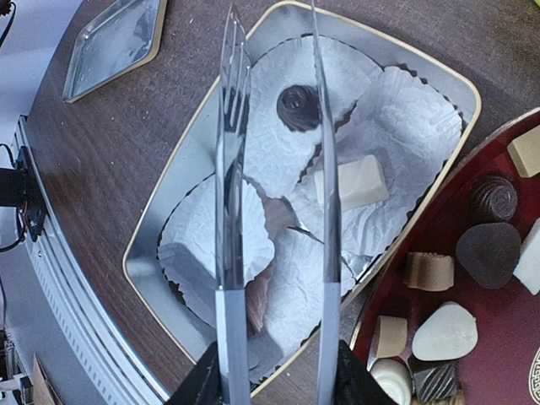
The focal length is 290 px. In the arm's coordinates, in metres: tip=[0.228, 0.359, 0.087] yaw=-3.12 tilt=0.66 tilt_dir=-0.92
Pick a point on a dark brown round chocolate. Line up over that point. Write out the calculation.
Dark brown round chocolate: pixel (488, 249)
Spot straight below the gripper: (278, 353)
Error right in the picture ~ 0.085 m
Error up in the picture ~ 0.031 m
Picture right, in the arm's axes = (cos(yaw), sin(yaw)) = (cos(-3.12), sin(-3.12)) = (-1.000, -0.022)
Picture up, in the arm's axes = (-sin(yaw), cos(yaw)) = (0.022, -1.000)
Move = error right * picture right + error up * picture up = 0.085 * (-1.000, -0.022) + 0.031 * (0.022, -1.000) = (-0.084, -0.033) m
Goal = tip + move = (0.228, 0.359) + (-0.084, -0.033) = (0.144, 0.326) m
Distance to move = sqrt((-0.084)**2 + (-0.033)**2) = 0.090 m
Already lined up (within 0.02 m)? 0.090 >= 0.02, so no
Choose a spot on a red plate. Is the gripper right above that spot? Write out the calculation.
Red plate: pixel (495, 373)
Spot straight below the gripper: (278, 353)
Error right in the picture ~ 0.104 m
Error up in the picture ~ -0.046 m
Picture right, in the arm's axes = (cos(yaw), sin(yaw)) = (cos(-3.12), sin(-3.12)) = (-1.000, -0.022)
Picture up, in the arm's axes = (-sin(yaw), cos(yaw)) = (0.022, -1.000)
Move = error right * picture right + error up * picture up = 0.104 * (-1.000, -0.022) + (-0.046) * (0.022, -1.000) = (-0.105, 0.044) m
Goal = tip + move = (0.228, 0.359) + (-0.105, 0.044) = (0.123, 0.403) m
Distance to move = sqrt((-0.105)**2 + 0.044**2) = 0.114 m
Lined up (within 0.02 m)? 0.114 >= 0.02, so no
